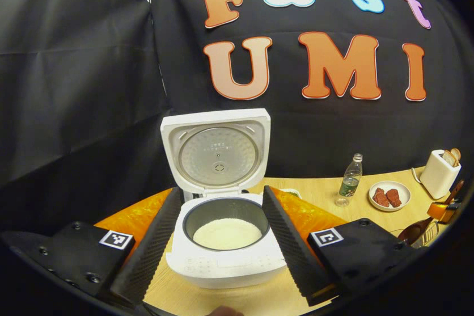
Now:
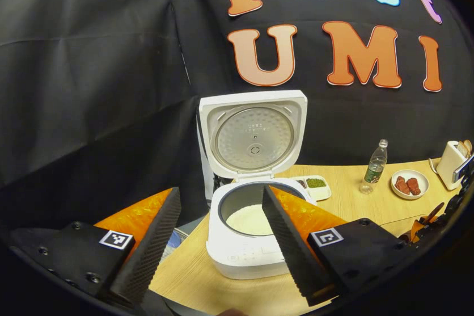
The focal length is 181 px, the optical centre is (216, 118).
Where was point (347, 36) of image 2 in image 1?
[324, 47]
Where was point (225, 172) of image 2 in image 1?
[191, 188]
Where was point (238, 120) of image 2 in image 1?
[200, 139]
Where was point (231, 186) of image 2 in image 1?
[197, 201]
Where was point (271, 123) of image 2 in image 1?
[234, 142]
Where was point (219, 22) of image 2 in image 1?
[196, 34]
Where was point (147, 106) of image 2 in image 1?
[121, 119]
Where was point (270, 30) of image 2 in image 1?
[245, 42]
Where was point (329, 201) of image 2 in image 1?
hidden
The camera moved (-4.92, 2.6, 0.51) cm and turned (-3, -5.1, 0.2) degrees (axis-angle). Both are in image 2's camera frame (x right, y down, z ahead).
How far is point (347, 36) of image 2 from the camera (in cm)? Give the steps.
Match in image 1: (324, 47)
Lens distortion: too large to triangulate
Depth by eye ~ 51.7 cm
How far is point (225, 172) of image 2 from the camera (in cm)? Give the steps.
Match in image 1: (191, 188)
Lens distortion: too large to triangulate
Depth by eye ~ 45.8 cm
